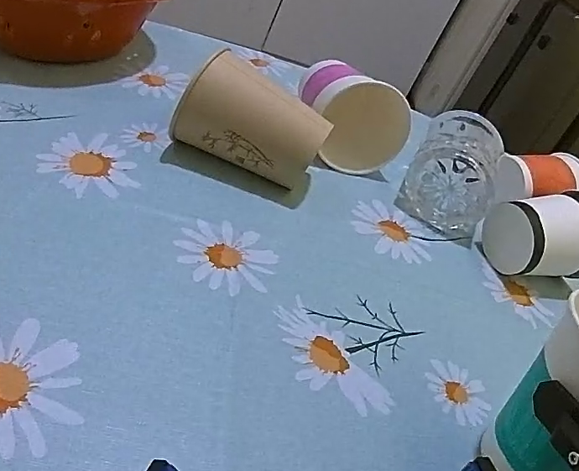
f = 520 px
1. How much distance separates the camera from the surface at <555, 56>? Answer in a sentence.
That's 110.1cm.
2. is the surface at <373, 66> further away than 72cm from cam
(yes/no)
yes
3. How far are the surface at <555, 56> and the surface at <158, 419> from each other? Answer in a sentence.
That's roughly 125.7cm.
